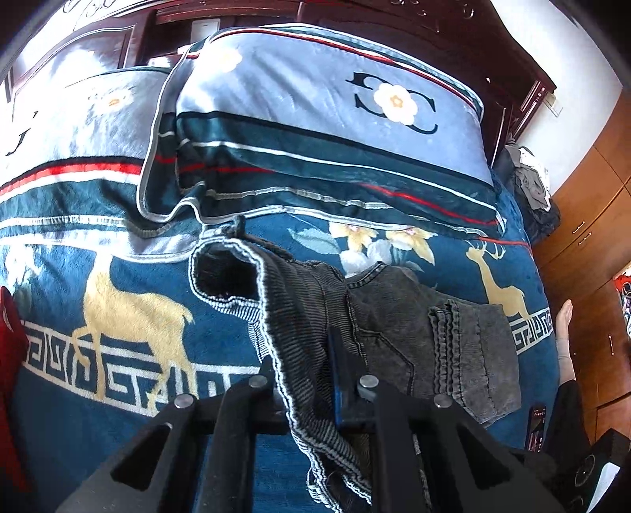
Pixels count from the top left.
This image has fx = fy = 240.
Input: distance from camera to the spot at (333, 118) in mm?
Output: approx. 309 millimetres
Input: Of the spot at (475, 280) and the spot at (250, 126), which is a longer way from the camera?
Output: the spot at (475, 280)
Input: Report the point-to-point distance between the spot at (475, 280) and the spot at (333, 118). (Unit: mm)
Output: approx. 342 millimetres
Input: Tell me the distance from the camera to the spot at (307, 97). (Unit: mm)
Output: approx. 290 millimetres
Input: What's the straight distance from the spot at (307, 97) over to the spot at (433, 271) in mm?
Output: approx. 317 millimetres
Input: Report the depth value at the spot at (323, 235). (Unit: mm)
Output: approx. 307 millimetres
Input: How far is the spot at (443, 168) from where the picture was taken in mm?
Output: approx. 353 millimetres
